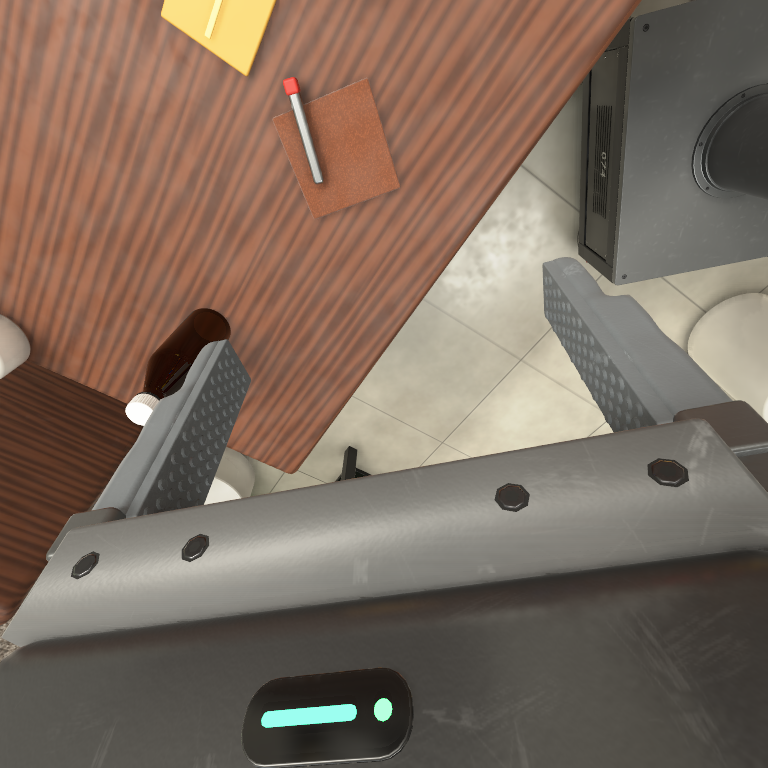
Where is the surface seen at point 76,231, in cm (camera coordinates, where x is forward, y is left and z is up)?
(53.2, 38.0, 18.8)

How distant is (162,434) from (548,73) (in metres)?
0.512

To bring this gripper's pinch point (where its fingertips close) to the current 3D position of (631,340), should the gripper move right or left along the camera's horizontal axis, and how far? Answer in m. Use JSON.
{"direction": "right", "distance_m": 0.057}

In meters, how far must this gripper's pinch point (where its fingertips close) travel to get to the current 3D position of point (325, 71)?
0.418

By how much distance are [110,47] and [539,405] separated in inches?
58.49

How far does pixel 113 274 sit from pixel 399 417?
3.833 ft

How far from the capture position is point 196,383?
137 millimetres

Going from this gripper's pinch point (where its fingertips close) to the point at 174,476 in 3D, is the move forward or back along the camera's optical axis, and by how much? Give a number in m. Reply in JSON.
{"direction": "back", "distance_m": 0.041}

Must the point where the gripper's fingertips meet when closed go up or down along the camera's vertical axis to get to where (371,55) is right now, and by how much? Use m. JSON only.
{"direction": "up", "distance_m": 0.309}

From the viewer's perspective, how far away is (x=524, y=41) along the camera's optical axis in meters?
0.424

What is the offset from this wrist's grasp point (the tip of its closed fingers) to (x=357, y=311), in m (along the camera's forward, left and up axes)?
(0.432, 0.036, 0.078)

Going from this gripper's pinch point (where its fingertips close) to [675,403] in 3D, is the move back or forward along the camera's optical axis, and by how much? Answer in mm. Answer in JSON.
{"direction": "back", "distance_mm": 72}

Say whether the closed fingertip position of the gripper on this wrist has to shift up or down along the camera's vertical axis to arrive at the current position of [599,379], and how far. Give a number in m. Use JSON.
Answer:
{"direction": "down", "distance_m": 0.019}

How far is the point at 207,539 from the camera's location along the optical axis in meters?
0.070

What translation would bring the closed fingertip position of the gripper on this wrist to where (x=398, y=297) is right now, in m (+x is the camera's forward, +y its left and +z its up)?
(0.420, -0.020, 0.095)

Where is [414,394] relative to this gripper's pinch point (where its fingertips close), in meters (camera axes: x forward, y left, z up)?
(1.409, -0.111, -0.059)

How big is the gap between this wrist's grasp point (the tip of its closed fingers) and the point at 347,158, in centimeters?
40.0

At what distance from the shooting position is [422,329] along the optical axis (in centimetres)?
141.7

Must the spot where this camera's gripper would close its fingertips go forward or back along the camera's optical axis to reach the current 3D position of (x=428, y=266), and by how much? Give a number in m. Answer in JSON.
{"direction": "forward", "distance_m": 0.396}

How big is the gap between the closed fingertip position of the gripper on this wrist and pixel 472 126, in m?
0.414
